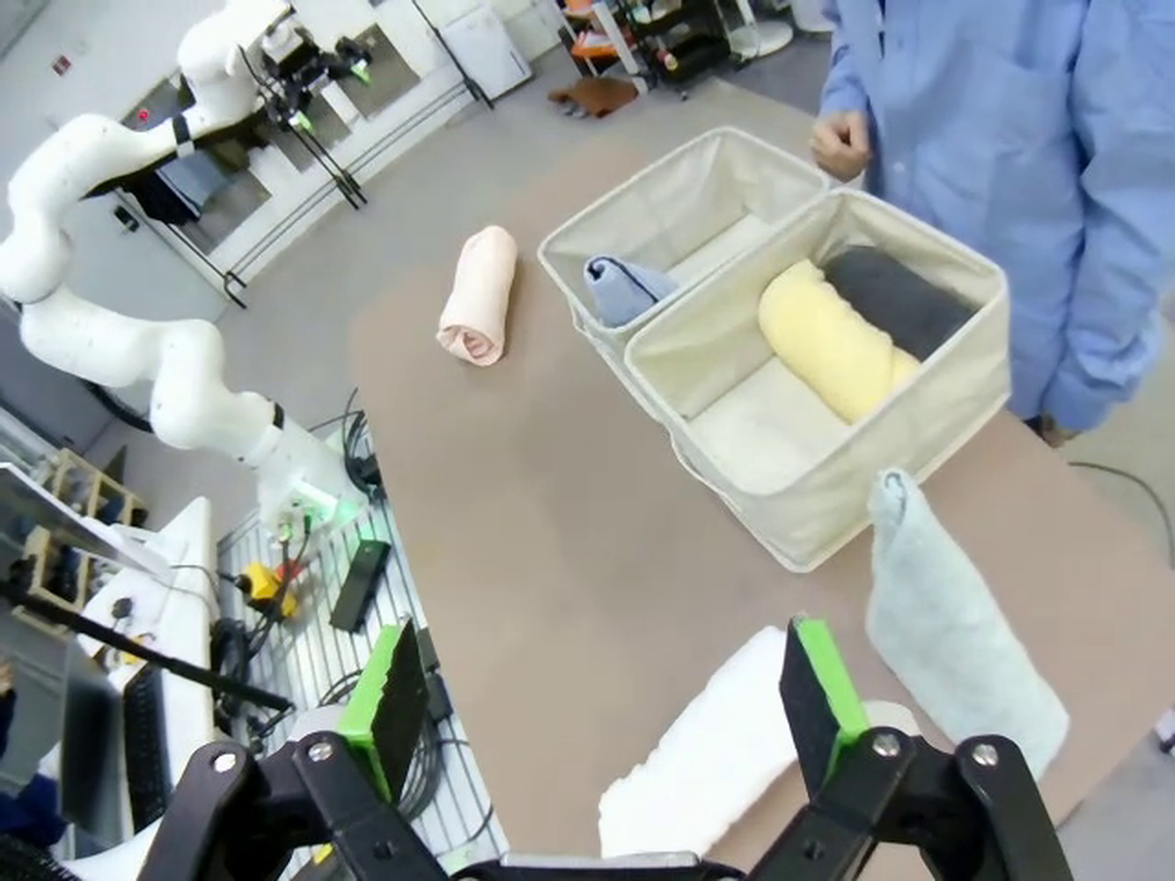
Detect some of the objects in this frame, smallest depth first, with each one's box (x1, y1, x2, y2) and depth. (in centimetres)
light blue towel: [867, 470, 1069, 780], 36.2 cm
white towel: [599, 626, 797, 857], 42.9 cm
rolled dark gray towel: [822, 246, 977, 362], 53.1 cm
rolled yellow towel: [758, 261, 920, 424], 54.8 cm
rolled blue towel: [584, 257, 677, 327], 59.8 cm
beige fabric storage bin: [626, 191, 1010, 573], 65.7 cm
black monitor: [61, 641, 125, 848], 73.2 cm
beige fabric storage bin: [538, 127, 828, 400], 78.1 cm
rolled pink towel: [437, 226, 518, 367], 85.3 cm
black keyboard: [123, 664, 171, 833], 93.7 cm

